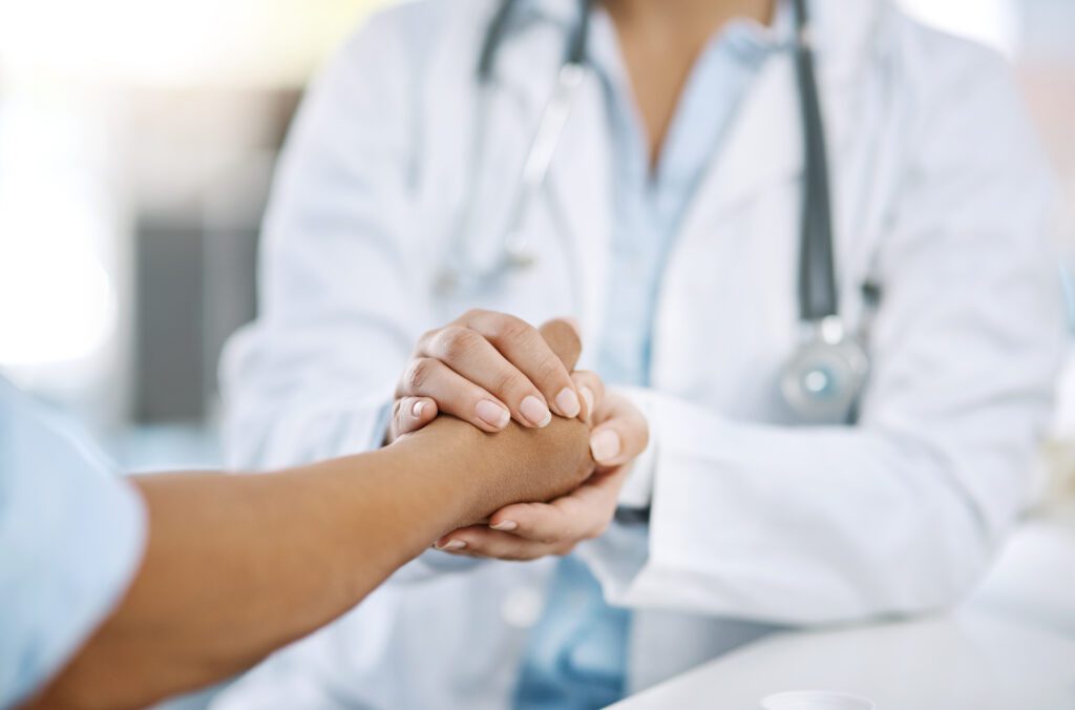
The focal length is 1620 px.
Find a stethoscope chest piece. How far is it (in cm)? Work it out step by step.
Position in the image: (824, 376)
Edges: (809, 423), (841, 327)
Span in the image = sqrt((841 - 809)**2 + (423 - 327)**2) = 101 px
True span ~ 7.0 cm
Distance from the camera = focal length * true span / span in the image = 1620 * 7.0 / 101 = 112.3 cm
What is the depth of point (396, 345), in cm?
118.2
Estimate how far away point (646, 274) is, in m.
1.206
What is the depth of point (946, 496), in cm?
109.4
